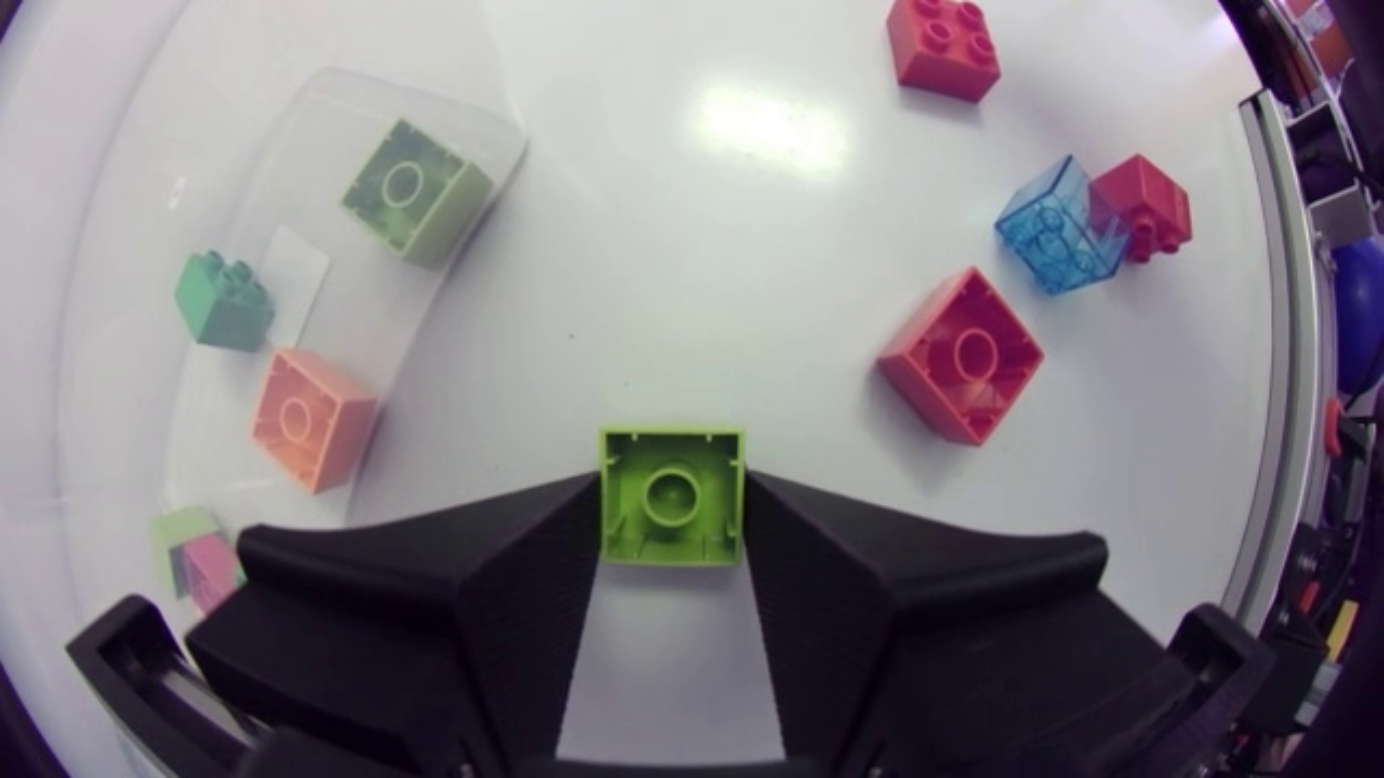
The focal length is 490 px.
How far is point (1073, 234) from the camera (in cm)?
9.7
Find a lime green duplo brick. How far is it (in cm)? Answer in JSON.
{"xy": [671, 467], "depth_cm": 10.1}
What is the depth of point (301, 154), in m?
0.144
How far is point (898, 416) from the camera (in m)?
0.123
